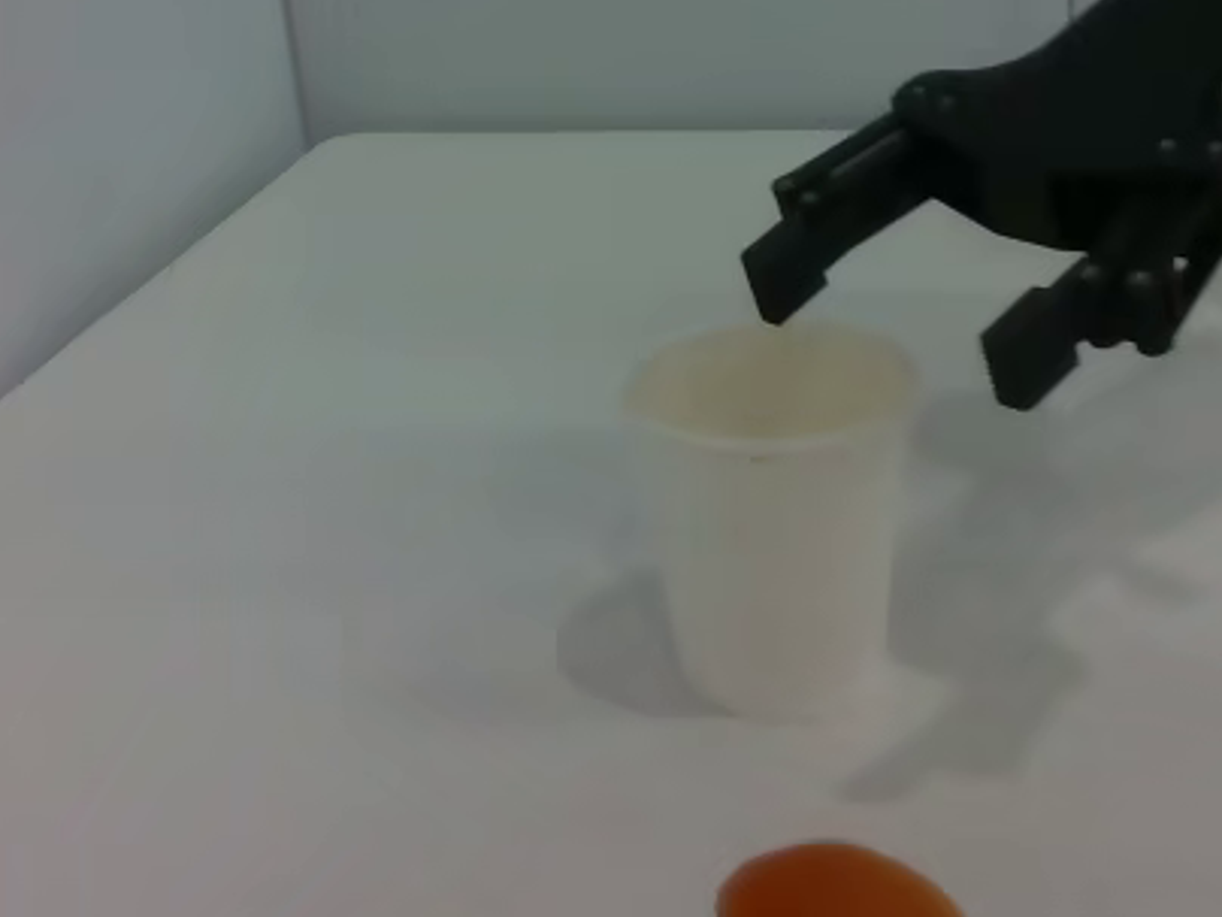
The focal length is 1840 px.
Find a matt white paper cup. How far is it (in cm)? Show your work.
Location: (775, 512)
Edges: (651, 519), (899, 519)
Size in pixels = 899 − 651 = 248 px
Physical size ≈ 5.9 cm
Depth = focal length × physical size / size in pixels = 1840 × 5.9 / 248 = 43.8 cm
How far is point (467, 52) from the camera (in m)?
0.94
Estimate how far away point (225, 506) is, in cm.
58.6
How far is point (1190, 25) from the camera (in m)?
0.42
